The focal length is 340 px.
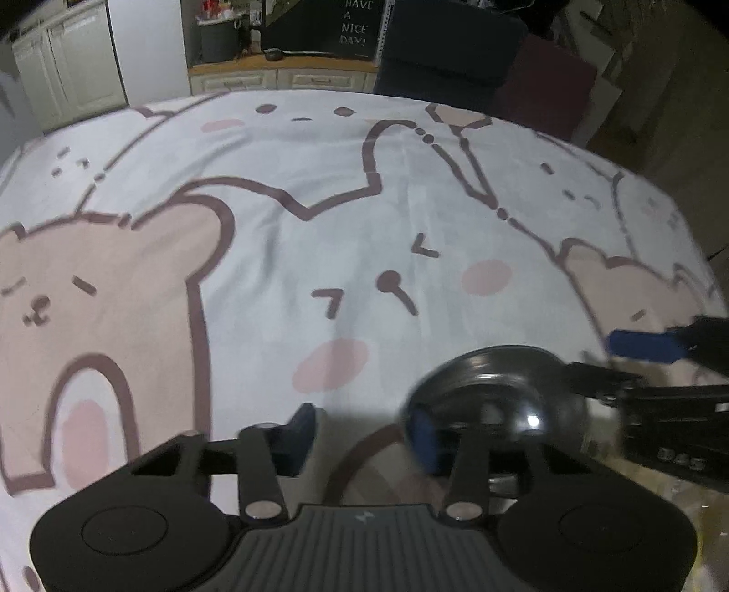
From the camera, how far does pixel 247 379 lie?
19.3cm

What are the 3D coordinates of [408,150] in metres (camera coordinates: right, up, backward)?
(0.044, 0.184, -0.306)

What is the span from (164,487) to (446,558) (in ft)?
0.20

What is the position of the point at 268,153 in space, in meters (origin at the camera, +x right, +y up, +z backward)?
(-0.089, 0.167, -0.277)

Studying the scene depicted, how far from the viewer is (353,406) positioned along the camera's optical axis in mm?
197

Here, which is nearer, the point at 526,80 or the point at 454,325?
the point at 454,325

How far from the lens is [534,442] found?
0.298ft

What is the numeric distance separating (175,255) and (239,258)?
0.169ft

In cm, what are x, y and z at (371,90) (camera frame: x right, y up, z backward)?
(3.9, 136.3, -156.6)

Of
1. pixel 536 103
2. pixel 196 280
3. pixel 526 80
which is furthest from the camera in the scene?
pixel 536 103

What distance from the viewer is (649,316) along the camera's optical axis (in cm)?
27.8

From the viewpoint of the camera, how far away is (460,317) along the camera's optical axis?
0.23m

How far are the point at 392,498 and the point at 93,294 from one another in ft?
0.83

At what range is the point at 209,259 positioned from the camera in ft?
0.73

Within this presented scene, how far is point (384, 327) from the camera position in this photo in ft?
0.73

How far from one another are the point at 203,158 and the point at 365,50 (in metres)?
1.74

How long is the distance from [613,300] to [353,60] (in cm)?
186.7

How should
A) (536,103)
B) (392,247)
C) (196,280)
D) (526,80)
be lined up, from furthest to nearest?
(536,103)
(526,80)
(392,247)
(196,280)

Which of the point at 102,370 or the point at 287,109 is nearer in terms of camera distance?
the point at 102,370

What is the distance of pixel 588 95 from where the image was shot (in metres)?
1.30

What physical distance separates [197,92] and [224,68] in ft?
0.72

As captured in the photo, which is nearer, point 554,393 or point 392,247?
point 554,393

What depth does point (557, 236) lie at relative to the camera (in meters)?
0.29
